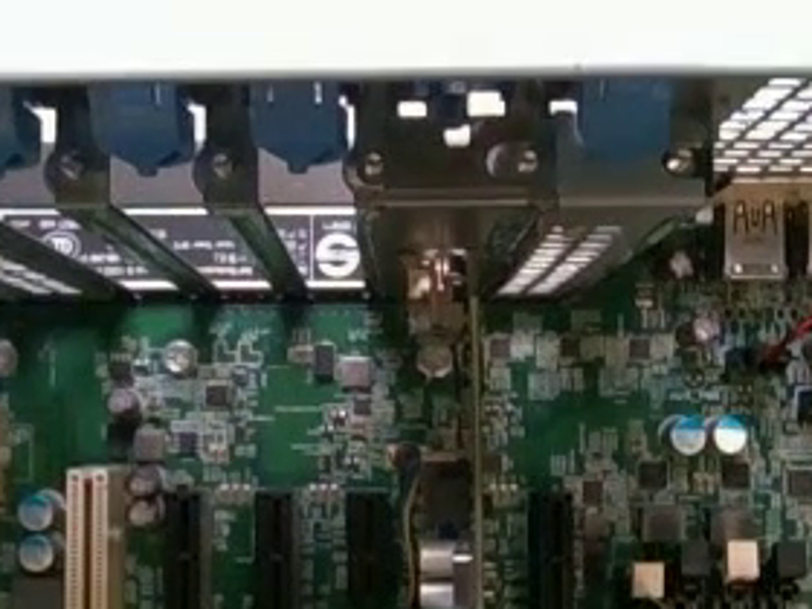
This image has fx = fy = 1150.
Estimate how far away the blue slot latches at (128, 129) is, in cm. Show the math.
Actual span ≈ 1.2 cm
Endpoints: (94, 133), (192, 122)
Apparent span = sqrt((192 - 94)^2 + (133 - 122)^2) = 99 px
Depth = focal length * actual span / apparent span = 1150 * 1.2 / 99 = 13.9 cm
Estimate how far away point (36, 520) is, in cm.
25.6
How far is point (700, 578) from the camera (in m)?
0.241
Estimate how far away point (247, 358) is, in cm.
26.4
